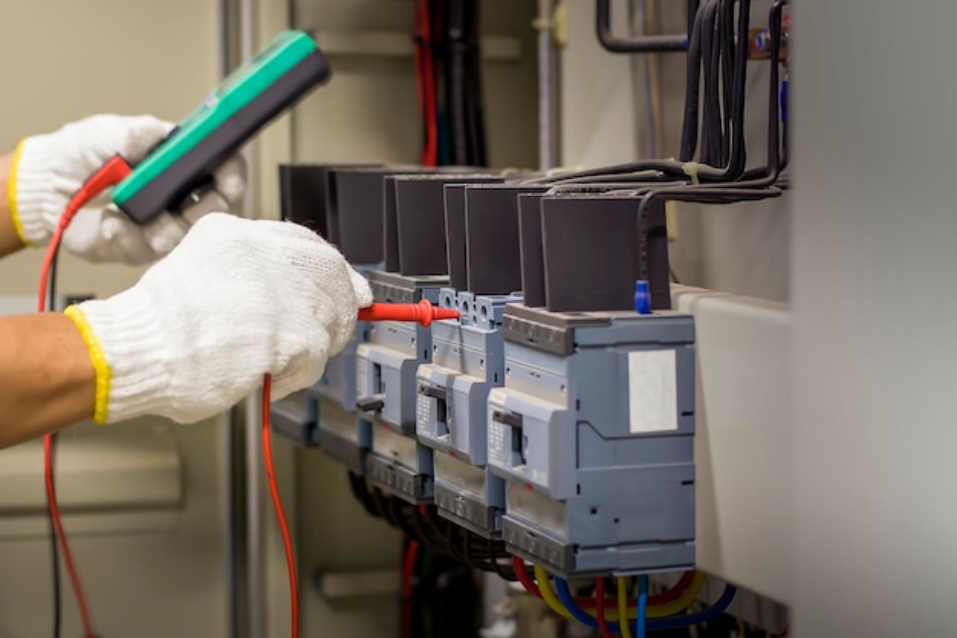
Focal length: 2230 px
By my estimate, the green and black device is 5ft from the camera.
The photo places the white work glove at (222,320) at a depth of 4ft.
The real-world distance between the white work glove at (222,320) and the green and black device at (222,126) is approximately 1ft.
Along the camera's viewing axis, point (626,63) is 5ft out.
